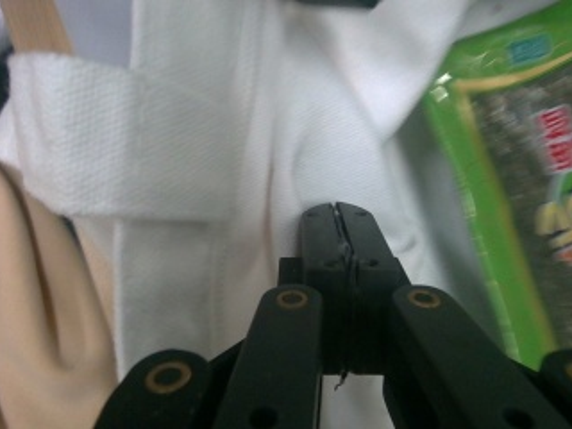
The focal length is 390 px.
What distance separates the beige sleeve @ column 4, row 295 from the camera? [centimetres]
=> Somewhere near 20.9 centimetres.
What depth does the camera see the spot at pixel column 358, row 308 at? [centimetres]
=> 7.8 centimetres from the camera.
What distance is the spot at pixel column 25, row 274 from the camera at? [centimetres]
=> 20.9 centimetres from the camera.
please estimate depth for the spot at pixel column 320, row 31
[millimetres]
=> 109 millimetres or so.
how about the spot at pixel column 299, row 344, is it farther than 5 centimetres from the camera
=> Yes.
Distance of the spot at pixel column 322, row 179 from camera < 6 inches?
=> Yes.
